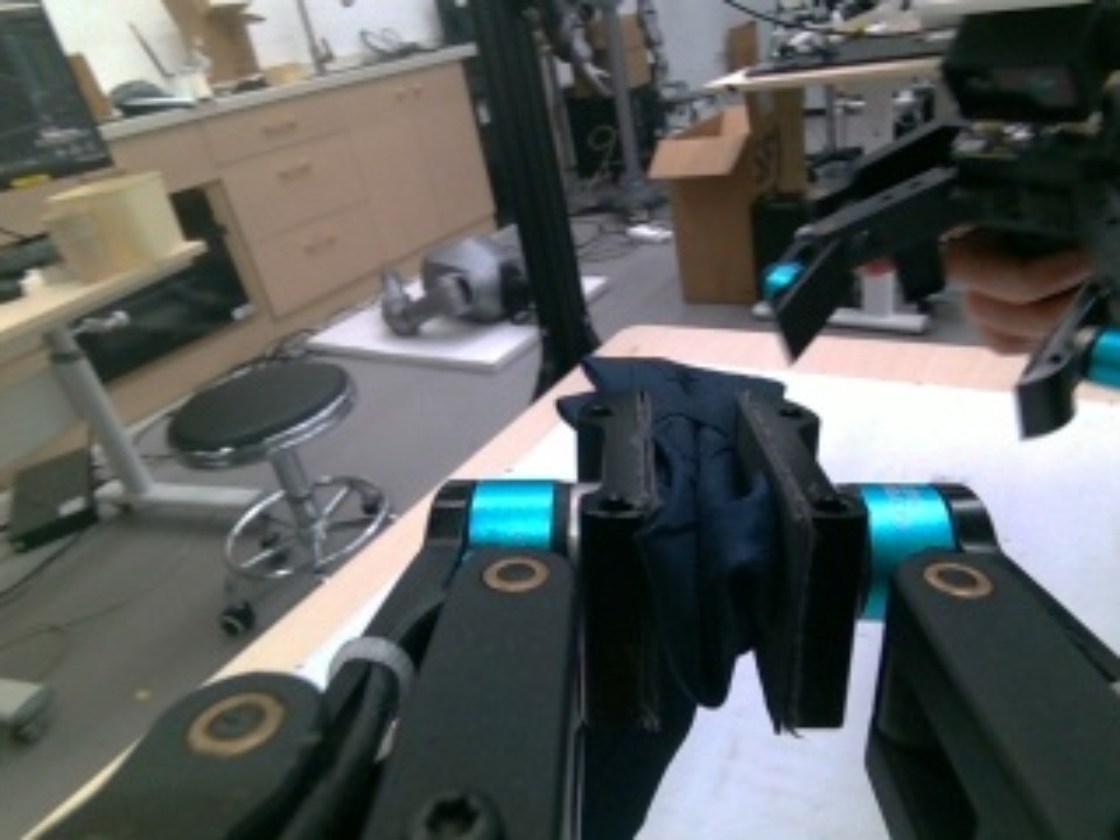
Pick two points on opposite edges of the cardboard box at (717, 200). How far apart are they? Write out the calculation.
Actual size ≈ 60.2 cm
Edges: (711, 118), (725, 303)
Apparent size = √((725 - 711)² + (303 - 118)²) = 186 px
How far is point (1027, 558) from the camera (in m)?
0.411
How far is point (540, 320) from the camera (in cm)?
154.4
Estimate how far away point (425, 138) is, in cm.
321.4
